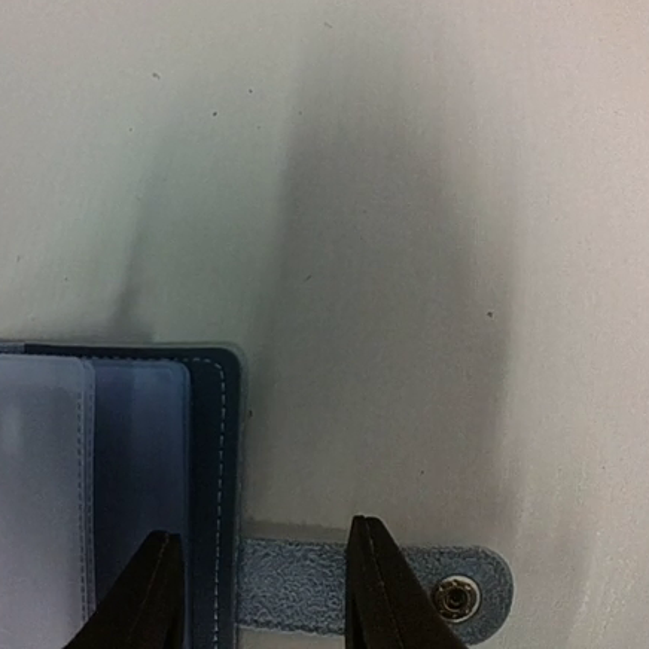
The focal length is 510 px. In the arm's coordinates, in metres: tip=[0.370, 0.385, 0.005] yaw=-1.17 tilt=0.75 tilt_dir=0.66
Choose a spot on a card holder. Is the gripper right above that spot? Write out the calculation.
Card holder: pixel (154, 441)
Where the gripper would land: (262, 542)
Gap right in the picture ≈ -0.022 m
Gap up in the picture ≈ 0.022 m
Picture right, in the arm's axes = (cos(yaw), sin(yaw)) = (cos(-1.17), sin(-1.17)) = (0.390, -0.921)
Picture up, in the arm's axes = (-sin(yaw), cos(yaw)) = (0.921, 0.390)
Move = gap right · picture right + gap up · picture up = -0.022 · (0.390, -0.921) + 0.022 · (0.921, 0.390) = (0.012, 0.029) m
Target = tip + move = (0.370, 0.385) + (0.012, 0.029) = (0.382, 0.414) m
Length of the move = √(0.012² + 0.029²) = 0.031 m
Lined up (within 0.02 m)? 0.031 ≥ 0.02, so no
